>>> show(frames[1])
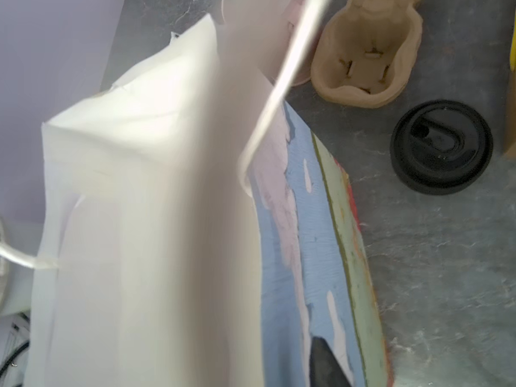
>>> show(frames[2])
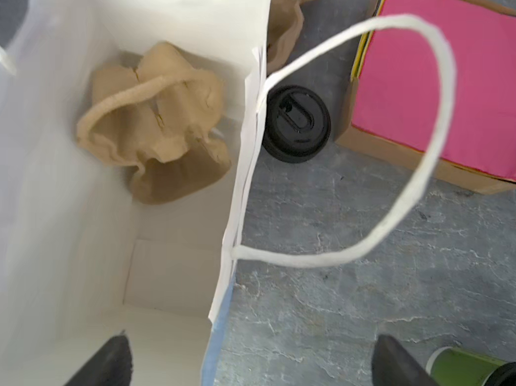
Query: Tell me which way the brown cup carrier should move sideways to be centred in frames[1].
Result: Left.
